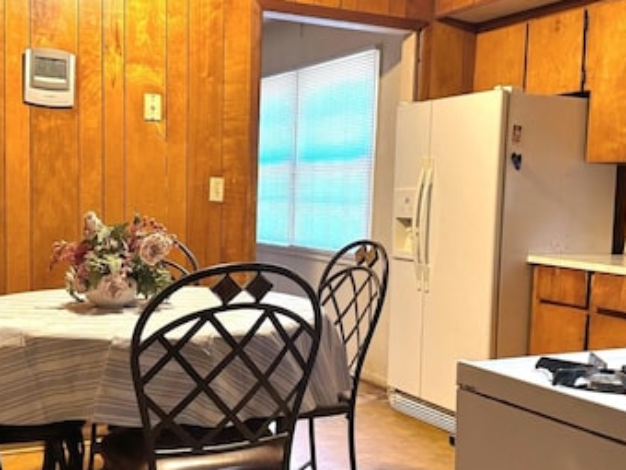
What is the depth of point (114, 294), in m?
2.533
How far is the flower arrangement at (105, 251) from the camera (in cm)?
255.5
